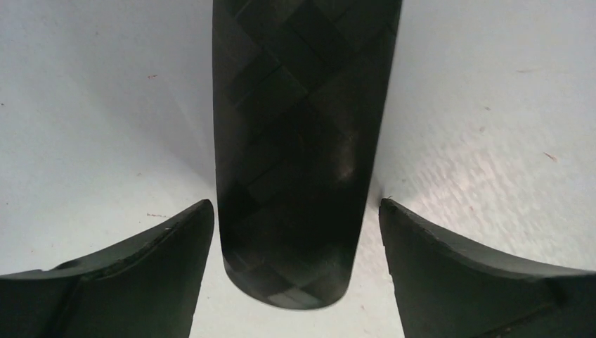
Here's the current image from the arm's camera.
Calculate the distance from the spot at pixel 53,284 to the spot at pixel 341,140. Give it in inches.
3.5 in
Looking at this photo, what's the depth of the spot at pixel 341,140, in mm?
111 mm
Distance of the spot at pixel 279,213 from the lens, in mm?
123 mm
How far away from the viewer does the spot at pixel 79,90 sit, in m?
0.150 m
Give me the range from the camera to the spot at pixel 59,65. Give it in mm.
146 mm
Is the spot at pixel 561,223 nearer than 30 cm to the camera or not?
yes
